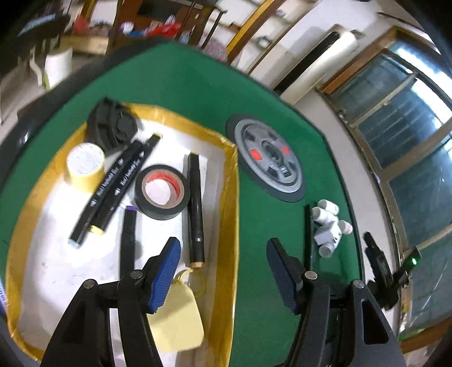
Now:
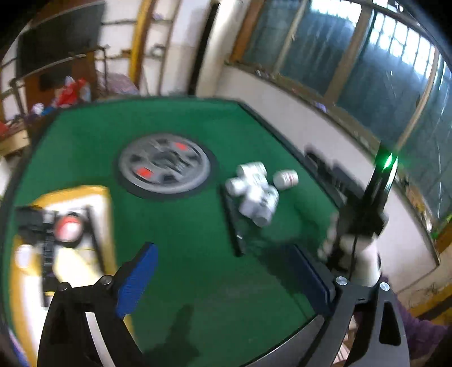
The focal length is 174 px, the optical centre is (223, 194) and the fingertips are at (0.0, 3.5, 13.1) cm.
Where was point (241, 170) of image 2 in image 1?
[325, 204]
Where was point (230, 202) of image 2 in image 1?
[312, 225]
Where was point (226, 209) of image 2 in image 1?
[307, 228]
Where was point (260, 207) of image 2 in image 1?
[331, 241]
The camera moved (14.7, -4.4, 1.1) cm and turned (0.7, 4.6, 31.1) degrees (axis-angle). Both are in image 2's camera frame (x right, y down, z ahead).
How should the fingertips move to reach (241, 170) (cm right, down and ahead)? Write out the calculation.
Same point in image 1: (325, 204)
Lens distortion: too large to triangulate
Depth by eye ~ 35.9 cm
Right of the camera ~ 3.9 cm
Down from the camera ~ -5.1 cm
Offset = (right, down, depth) - fingertips = (3.9, -5.1, 35.9) - (0.0, 3.5, 13.1) = (3.9, -8.6, 22.8) cm
If I closed now, would that point be between the fingertips? no
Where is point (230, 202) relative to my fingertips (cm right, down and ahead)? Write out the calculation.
Same point in image 1: (312, 225)
Lens distortion: too large to triangulate
Depth by eye ~ 31.6 cm
Right of the camera = (x - centre x) * depth / focal length = (230 - 223) * 31.6 / 174 = 1.3 cm
Down from the camera = (y - centre y) * depth / focal length = (202 - 194) * 31.6 / 174 = 1.5 cm
Offset = (right, down, depth) - fingertips = (1.3, 1.5, 31.6) - (0.0, 3.5, 13.1) = (1.3, -2.0, 18.5) cm
If I closed now, would that point be between the fingertips? no
